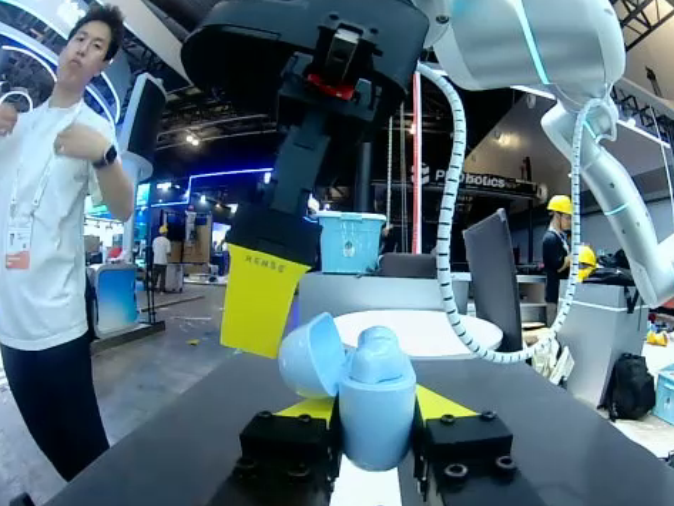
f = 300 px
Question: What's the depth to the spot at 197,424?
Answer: 1.1 feet

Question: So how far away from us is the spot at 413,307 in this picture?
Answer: 4.5 feet

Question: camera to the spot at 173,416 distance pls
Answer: 1.1 feet

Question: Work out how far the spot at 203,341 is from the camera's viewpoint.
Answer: 9.3 feet

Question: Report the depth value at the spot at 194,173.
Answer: 21.5 feet

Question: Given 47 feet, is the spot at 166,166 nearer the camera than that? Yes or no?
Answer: yes

